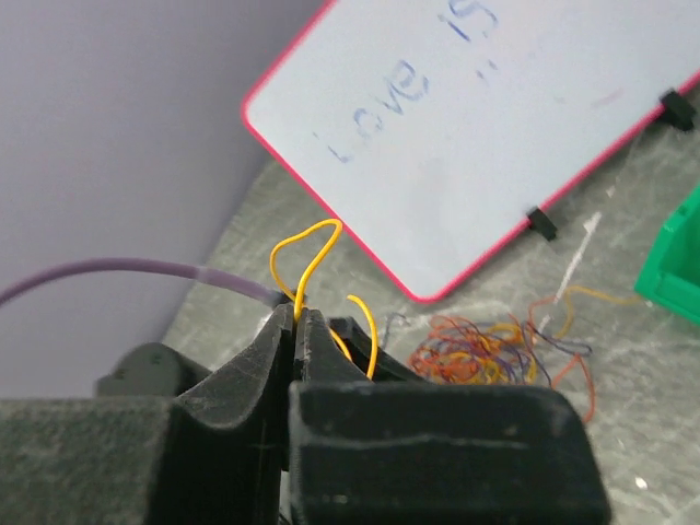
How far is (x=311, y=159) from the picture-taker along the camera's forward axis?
1.654 feet

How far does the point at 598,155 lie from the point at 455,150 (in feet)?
0.432

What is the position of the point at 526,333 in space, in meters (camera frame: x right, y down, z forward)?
(0.168, 0.067, 0.466)

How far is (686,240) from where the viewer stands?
0.389m

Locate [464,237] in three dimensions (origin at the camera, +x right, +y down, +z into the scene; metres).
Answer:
(0.116, -0.025, 0.495)

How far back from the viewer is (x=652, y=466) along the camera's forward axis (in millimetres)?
380

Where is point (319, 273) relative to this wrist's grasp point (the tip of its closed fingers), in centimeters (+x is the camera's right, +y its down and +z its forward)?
(-2.5, -0.3, 47.9)

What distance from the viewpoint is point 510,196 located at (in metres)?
0.481

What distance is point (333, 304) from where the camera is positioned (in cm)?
59.8

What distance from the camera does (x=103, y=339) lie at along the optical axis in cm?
68.9

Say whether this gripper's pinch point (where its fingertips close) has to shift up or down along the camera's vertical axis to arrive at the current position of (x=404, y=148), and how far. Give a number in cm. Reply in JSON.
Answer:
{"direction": "up", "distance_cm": 13.5}

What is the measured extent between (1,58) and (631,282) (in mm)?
690

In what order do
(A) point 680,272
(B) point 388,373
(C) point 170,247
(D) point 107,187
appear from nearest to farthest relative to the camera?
1. (B) point 388,373
2. (A) point 680,272
3. (D) point 107,187
4. (C) point 170,247

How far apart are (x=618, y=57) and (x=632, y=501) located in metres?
0.377

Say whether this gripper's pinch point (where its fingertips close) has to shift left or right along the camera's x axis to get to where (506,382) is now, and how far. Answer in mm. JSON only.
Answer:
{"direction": "right", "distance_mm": 162}

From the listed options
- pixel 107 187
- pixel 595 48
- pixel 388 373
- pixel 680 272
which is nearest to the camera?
pixel 388 373

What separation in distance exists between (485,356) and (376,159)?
226 mm

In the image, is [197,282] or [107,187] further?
[197,282]

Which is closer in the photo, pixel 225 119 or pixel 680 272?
pixel 680 272

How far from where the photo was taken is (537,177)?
1.553ft

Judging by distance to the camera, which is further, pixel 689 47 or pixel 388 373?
pixel 689 47

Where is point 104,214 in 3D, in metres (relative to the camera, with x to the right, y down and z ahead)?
(-0.342, -0.066, 0.637)

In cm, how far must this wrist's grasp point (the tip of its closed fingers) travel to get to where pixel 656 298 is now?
35.5

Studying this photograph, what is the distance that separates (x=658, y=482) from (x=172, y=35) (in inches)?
28.54

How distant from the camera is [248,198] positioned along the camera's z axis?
771mm

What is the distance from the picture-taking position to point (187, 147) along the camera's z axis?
696 millimetres
